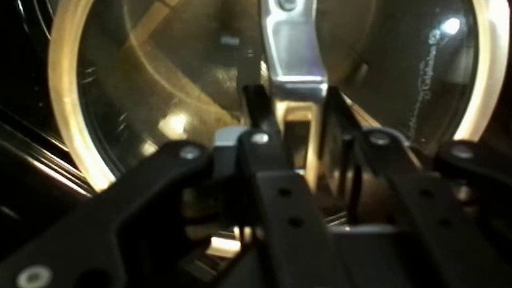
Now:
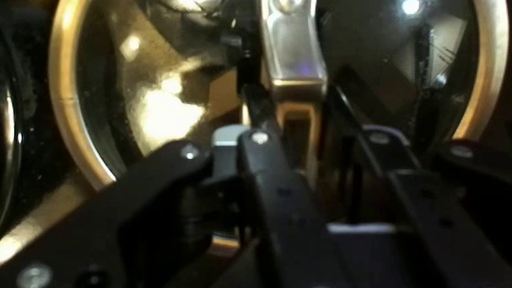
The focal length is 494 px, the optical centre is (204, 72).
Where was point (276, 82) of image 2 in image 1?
moved
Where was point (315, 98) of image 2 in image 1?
moved
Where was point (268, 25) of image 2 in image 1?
moved
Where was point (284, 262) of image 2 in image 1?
on the gripper
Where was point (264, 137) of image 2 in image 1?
moved
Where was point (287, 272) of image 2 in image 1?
on the gripper
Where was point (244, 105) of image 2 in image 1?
moved
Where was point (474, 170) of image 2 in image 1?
on the gripper
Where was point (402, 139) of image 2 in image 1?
on the gripper
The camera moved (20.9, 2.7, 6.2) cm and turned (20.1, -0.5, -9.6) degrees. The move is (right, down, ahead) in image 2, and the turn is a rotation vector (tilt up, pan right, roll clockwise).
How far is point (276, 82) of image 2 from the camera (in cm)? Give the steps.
Match in image 1: it moved, so can't triangulate
Depth ≈ 15.2 cm
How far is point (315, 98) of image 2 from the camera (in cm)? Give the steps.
Match in image 1: it moved, so can't triangulate
Depth ≈ 15.3 cm
